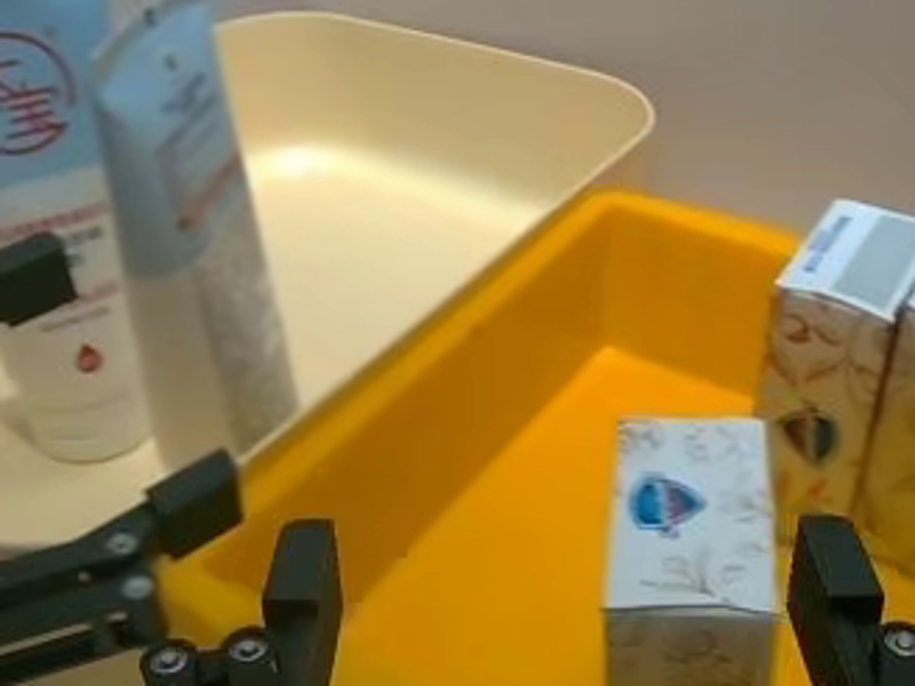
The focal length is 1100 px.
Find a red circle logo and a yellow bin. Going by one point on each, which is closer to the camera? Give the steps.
Red circle logo: at (9, 85), depth ~ 34.1 cm
Yellow bin: at (461, 461), depth ~ 37.8 cm
Comparison: 34.1 < 37.8
Answer: red circle logo
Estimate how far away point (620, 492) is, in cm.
24.7
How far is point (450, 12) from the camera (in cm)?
54.7
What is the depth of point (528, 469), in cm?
40.1
